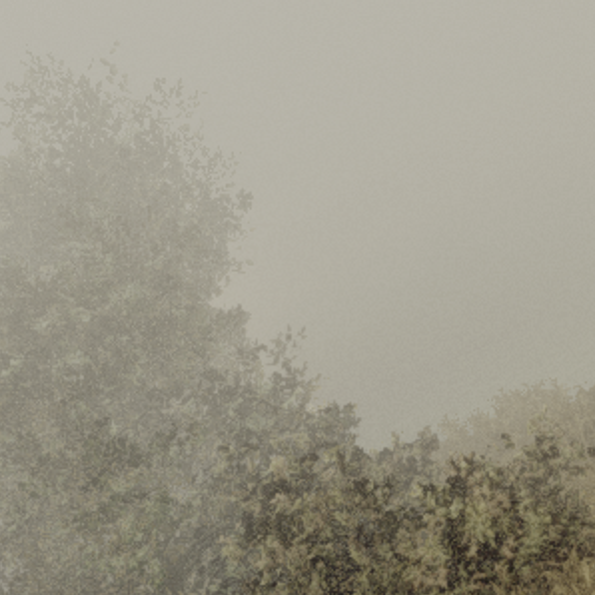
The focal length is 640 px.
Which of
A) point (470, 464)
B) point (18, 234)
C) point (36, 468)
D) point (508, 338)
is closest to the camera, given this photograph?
point (470, 464)

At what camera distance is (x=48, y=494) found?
13.5 m

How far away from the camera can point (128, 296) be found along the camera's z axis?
14.1 m

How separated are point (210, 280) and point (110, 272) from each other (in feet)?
16.4

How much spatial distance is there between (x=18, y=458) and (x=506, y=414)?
59.7ft

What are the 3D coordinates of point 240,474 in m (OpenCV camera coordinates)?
(-1.45, 4.62, 16.04)

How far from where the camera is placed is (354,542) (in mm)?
10051

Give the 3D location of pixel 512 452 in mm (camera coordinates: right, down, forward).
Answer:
(7561, 5532, 21601)

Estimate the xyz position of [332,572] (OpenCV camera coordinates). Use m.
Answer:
(0.58, 4.59, 10.06)

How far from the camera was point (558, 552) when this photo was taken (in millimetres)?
9575

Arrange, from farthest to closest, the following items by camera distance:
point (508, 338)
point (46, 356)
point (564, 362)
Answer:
1. point (508, 338)
2. point (564, 362)
3. point (46, 356)

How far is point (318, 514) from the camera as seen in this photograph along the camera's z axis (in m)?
9.94

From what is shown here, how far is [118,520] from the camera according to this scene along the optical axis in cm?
1213

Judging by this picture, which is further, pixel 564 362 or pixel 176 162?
pixel 564 362

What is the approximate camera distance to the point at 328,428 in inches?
584

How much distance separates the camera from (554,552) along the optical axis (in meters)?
9.59

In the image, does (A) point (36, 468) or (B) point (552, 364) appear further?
(B) point (552, 364)

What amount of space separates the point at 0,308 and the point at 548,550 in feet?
41.3

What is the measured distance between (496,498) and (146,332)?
937 cm

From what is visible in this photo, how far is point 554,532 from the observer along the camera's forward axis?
365 inches

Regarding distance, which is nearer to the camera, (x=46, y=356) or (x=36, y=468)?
(x=36, y=468)
